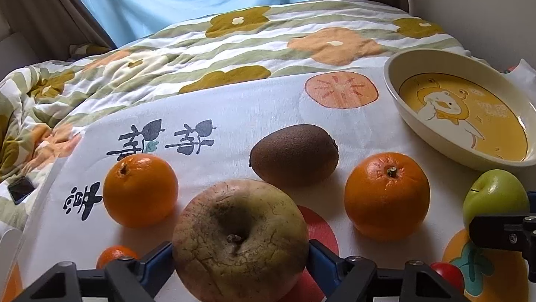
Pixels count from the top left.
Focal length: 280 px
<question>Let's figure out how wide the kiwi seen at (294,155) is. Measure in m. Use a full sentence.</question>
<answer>The estimated width of the kiwi seen at (294,155) is 0.047 meters.</answer>
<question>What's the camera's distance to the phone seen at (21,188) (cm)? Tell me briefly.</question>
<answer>The depth of the phone seen at (21,188) is 63.4 centimeters.</answer>
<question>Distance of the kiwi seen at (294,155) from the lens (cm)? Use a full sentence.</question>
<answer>The kiwi seen at (294,155) lies at roughly 19.4 centimeters from the camera.</answer>
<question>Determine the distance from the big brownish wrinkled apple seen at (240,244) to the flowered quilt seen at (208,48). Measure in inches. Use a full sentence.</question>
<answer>The flowered quilt seen at (208,48) lies at a distance from the big brownish wrinkled apple seen at (240,244) of about 37.0 inches.</answer>
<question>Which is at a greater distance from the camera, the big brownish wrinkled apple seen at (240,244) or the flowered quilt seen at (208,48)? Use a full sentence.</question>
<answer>Seen from the camera, of the big brownish wrinkled apple seen at (240,244) and the flowered quilt seen at (208,48) the further one is the flowered quilt.</answer>
